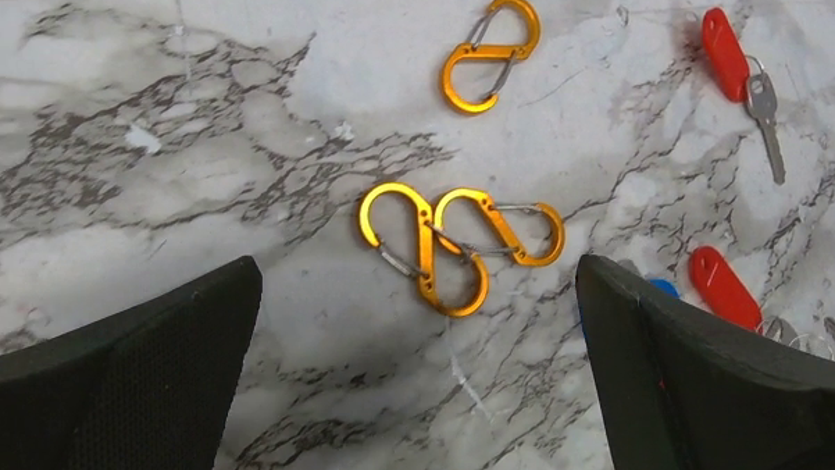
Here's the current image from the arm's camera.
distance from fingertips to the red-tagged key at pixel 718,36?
174 mm
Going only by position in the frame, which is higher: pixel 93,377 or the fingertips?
the fingertips
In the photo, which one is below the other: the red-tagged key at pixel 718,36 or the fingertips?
the fingertips
